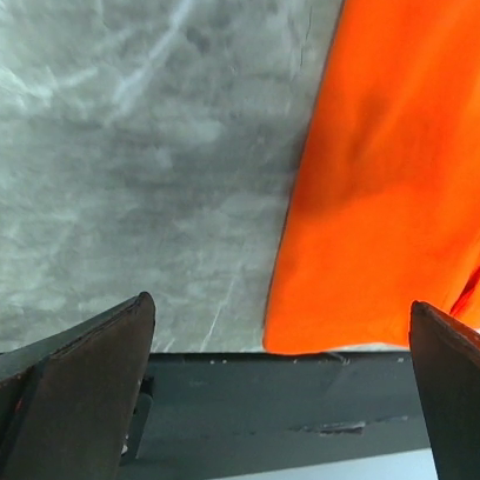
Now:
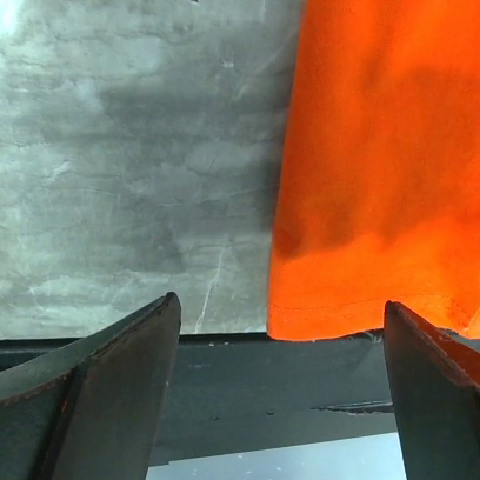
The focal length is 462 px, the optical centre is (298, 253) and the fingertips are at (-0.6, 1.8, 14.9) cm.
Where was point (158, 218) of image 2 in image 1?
[191, 248]
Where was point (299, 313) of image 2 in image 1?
[290, 329]
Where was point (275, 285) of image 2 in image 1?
[273, 305]
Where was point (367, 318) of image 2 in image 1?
[342, 336]
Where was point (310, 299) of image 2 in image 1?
[299, 318]
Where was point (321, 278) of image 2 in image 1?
[310, 299]
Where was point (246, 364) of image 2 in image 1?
[237, 382]
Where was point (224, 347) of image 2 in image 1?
[221, 365]
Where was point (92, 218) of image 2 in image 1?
[143, 247]
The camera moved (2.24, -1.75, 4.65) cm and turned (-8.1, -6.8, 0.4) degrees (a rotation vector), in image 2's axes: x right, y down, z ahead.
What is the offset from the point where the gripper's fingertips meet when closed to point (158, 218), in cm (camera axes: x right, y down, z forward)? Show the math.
Match in image 1: (191, 248)
Lens distortion: small
Without the rotation = (191, 248) rotated by (8.1, 6.8, -0.4) degrees = (246, 183)
Shift in x = 246 - 158 = 88 px
Pixels from centre = 246 - 298 = -52 px
Depth = (focal length × move right - pixels from centre × move ahead) / shift = (462 × 2.24 - (-52) × 4.65) / 88 = (1034.88 - (-241.8)) / 88 = 1276.68 / 88 = 14.5 cm
Right of the camera = (x - centre x) × depth / focal length = (158 - 298) × 14.5 / 462 = -4.4 cm
Down from the camera = (y - centre y) × depth / focal length = (218 - 253) × 14.5 / 462 = -1.1 cm
Offset = (right, down, depth) - fingertips = (-4.4, -1.1, 14.5) - (-0.6, 1.8, 14.9) = (-3.8, -2.9, -0.4) cm
Would the fingertips close on that exact spot? no
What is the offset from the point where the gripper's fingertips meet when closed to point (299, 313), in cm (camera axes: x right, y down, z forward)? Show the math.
Match in image 1: (290, 329)
Lens distortion: small
Without the rotation = (290, 329) rotated by (8.1, 6.8, -0.4) degrees = (345, 263)
Shift in y = 263 - 313 = -50 px
Pixels from centre = 263 - 253 = 10 px
Depth = (focal length × move down - pixels from centre × move ahead) / shift = (462 × (-1.75) - 10 × 4.65) / (-50) = (-808.5 - 46.5) / (-50) = -855 / (-50) = 17.1 cm
Right of the camera = (x - centre x) × depth / focal length = (299 - 298) × 17.1 / 462 = 0.0 cm
Down from the camera = (y - centre y) × depth / focal length = (313 - 253) × 17.1 / 462 = 2.2 cm
Offset = (right, down, depth) - fingertips = (0.0, 2.2, 17.1) - (-0.6, 1.8, 14.9) = (0.6, 0.4, 2.2) cm
Would the fingertips close on that exact spot? no
